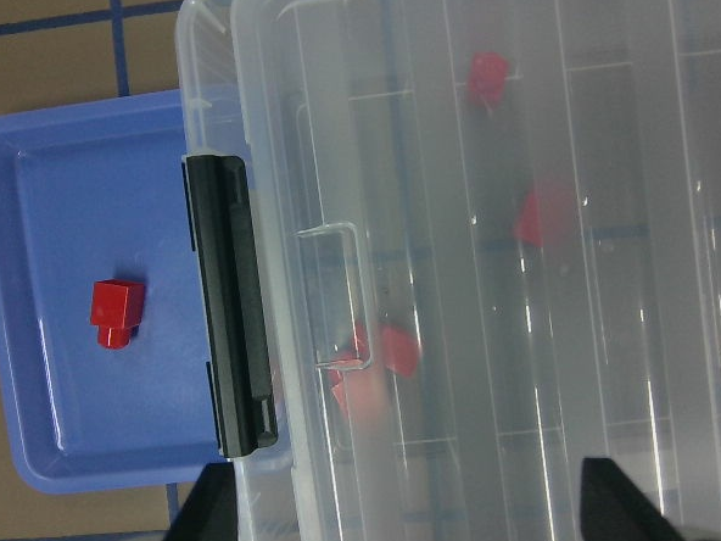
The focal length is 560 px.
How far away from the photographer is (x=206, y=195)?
0.299 m

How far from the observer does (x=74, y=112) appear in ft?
1.569

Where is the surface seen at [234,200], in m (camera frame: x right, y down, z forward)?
(-0.068, -0.038, 0.306)

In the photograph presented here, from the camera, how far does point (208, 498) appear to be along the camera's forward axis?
126mm

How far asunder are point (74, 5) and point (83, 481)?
423 mm

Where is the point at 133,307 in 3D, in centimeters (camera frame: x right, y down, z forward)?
(-20.0, 3.3, 49.7)

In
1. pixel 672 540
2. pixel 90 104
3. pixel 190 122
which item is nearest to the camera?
pixel 672 540

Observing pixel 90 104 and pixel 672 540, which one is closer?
pixel 672 540

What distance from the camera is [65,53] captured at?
0.499 metres

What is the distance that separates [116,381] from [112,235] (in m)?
0.133

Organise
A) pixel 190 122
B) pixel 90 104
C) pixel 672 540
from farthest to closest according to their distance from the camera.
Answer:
pixel 90 104, pixel 190 122, pixel 672 540

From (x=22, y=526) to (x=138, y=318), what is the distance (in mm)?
233

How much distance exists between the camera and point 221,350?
30.3cm

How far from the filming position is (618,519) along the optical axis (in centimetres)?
12.4

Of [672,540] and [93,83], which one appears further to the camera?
[93,83]

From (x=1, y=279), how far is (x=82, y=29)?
23.1 centimetres

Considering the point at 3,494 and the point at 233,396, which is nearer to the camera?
the point at 233,396

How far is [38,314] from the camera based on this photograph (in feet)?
1.690

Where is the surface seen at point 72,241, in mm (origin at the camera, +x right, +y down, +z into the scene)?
(-260, -26, 509)

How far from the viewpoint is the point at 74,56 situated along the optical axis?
19.62 inches

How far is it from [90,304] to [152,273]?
6.4 centimetres

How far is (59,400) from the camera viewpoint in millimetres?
519

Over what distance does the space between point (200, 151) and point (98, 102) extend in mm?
236
